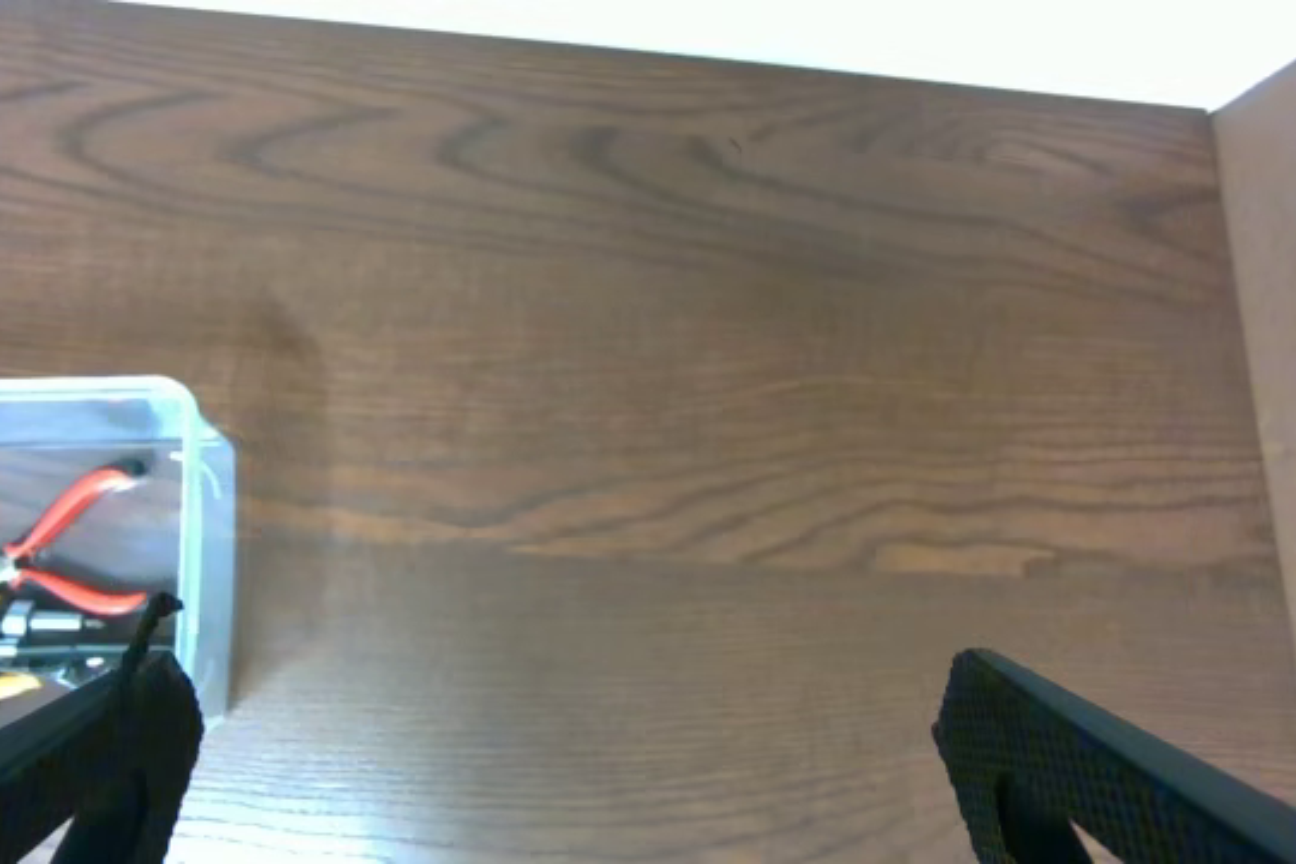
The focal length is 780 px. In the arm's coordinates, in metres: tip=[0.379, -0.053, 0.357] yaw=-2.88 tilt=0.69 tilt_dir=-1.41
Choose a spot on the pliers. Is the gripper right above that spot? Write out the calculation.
Pliers: at (6, 567)
Spot straight below the gripper: (511, 650)
Offset right in the image ≈ -0.276 m
Offset up in the image ≈ 0.042 m
Image right, in the arm's axes = (cos(yaw), sin(yaw)) = (cos(-2.88), sin(-2.88)) = (-0.966, -0.259)
Image up, in the arm's axes = (-sin(yaw), cos(yaw)) = (0.259, -0.966)
Move = offset right × image right + offset up × image up = -0.276 × (-0.966, -0.259) + 0.042 × (0.259, -0.966) = (0.277, 0.031) m
Target = tip + move = (0.379, -0.053) + (0.277, 0.031) = (0.656, -0.022) m
Distance to move = √(0.277² + 0.031²) = 0.279 m
Lined up (within 0.02 m)? 0.279 ≥ 0.02, so no
